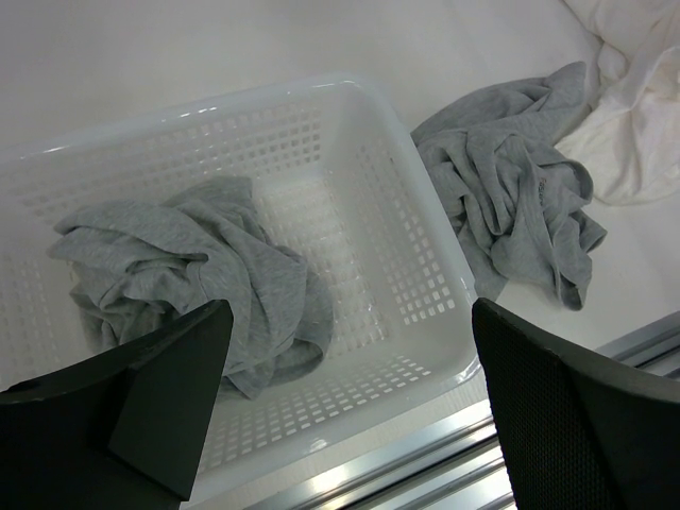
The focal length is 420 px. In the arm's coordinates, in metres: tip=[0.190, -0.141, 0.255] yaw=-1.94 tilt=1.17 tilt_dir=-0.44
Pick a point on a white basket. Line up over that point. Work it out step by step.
White basket: at (345, 196)
Going straight down, the gripper lands at: (313, 350)
Offset right in the picture ~ 0.029 m
Offset up in the picture ~ 0.150 m
Picture right, in the arm's axes = (cos(yaw), sin(yaw)) = (cos(-1.94), sin(-1.94)) = (-0.361, -0.933)
Picture up, in the arm's axes = (-sin(yaw), cos(yaw)) = (0.933, -0.361)
Move = offset right * picture right + offset up * picture up = 0.029 * (-0.361, -0.933) + 0.150 * (0.933, -0.361) = (0.129, -0.081) m
Goal = tip + move = (0.190, -0.141) + (0.129, -0.081) = (0.319, -0.222) m
Distance to move = sqrt(0.129**2 + (-0.081)**2) = 0.152 m
Lined up to begin with (within 0.02 m)? 0.152 >= 0.02, so no
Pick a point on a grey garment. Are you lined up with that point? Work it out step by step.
Grey garment: at (513, 197)
Going straight down, the gripper lands at: (313, 350)
Offset right in the picture ~ 0.170 m
Offset up in the picture ~ 0.130 m
Picture right, in the arm's axes = (cos(yaw), sin(yaw)) = (cos(-1.94), sin(-1.94)) = (-0.361, -0.933)
Picture up, in the arm's axes = (-sin(yaw), cos(yaw)) = (0.933, -0.361)
Move = offset right * picture right + offset up * picture up = 0.170 * (-0.361, -0.933) + 0.130 * (0.933, -0.361) = (0.060, -0.206) m
Goal = tip + move = (0.190, -0.141) + (0.060, -0.206) = (0.250, -0.347) m
Distance to move = sqrt(0.060**2 + (-0.206)**2) = 0.215 m
Lined up (within 0.02 m)? 0.215 >= 0.02, so no
